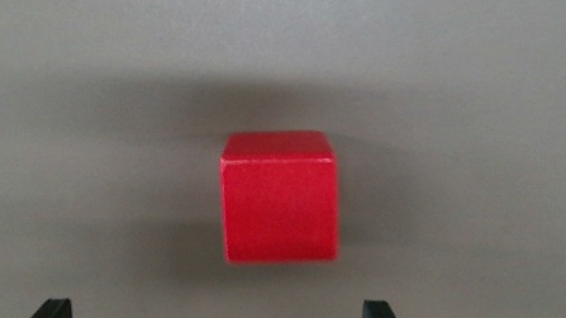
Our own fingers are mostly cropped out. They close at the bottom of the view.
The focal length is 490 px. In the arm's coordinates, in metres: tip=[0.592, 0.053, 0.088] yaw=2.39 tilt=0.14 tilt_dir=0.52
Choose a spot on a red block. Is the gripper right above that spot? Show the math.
Red block: at (277, 176)
Going straight down, the gripper lands at: (229, 247)
Gap right in the image: about 0.021 m
Gap up in the image: about 0.030 m
Image right, in the arm's axes = (cos(yaw), sin(yaw)) = (cos(2.39), sin(2.39)) = (-0.731, 0.683)
Image up, in the arm's axes = (-sin(yaw), cos(yaw)) = (-0.683, -0.731)
Move = gap right * image right + gap up * image up = 0.021 * (-0.731, 0.683) + 0.030 * (-0.683, -0.731) = (-0.036, -0.008) m
Target = tip + move = (0.592, 0.053) + (-0.036, -0.008) = (0.556, 0.045) m
Distance to move = sqrt((-0.036)^2 + (-0.008)^2) = 0.037 m
Lined up (within 0.02 m)? 0.037 >= 0.02, so no
